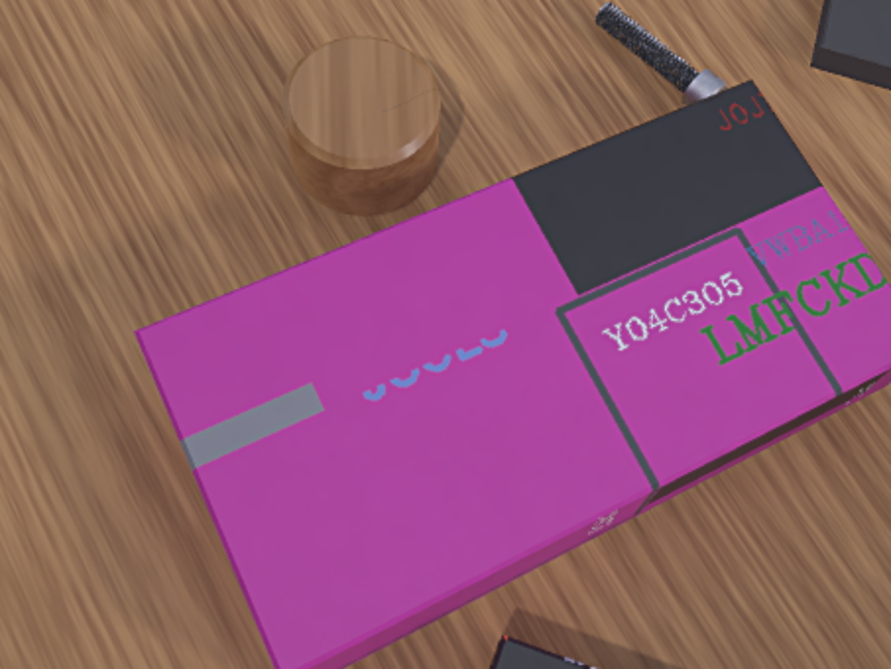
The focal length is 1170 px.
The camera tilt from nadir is 21°.
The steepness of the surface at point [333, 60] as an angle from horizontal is 0°.
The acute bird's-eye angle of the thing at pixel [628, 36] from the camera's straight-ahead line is 50°.
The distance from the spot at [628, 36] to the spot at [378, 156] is 6.8 cm.
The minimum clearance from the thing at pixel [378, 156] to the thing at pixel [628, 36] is 4.4 cm.
